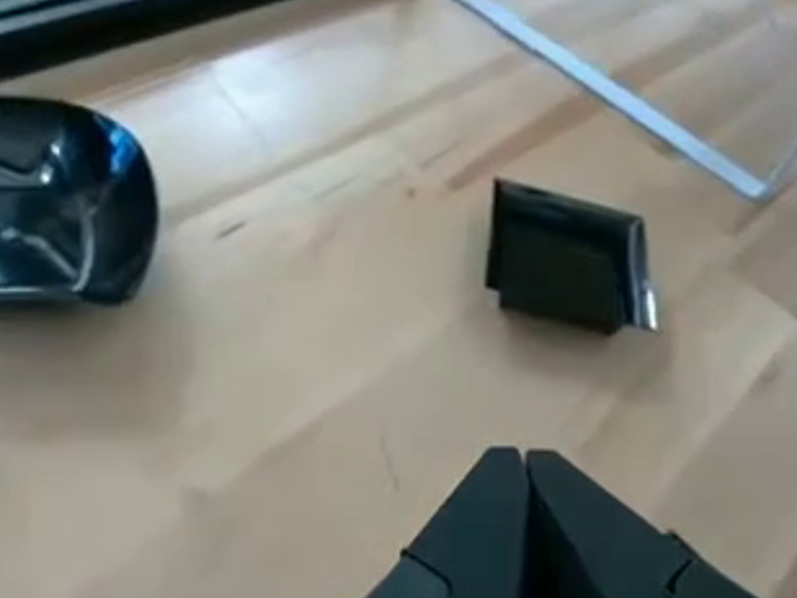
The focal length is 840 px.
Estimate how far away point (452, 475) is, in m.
0.250
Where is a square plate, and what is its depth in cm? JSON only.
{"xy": [568, 256], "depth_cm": 31.9}
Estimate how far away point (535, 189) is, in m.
0.328
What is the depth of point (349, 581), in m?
0.220
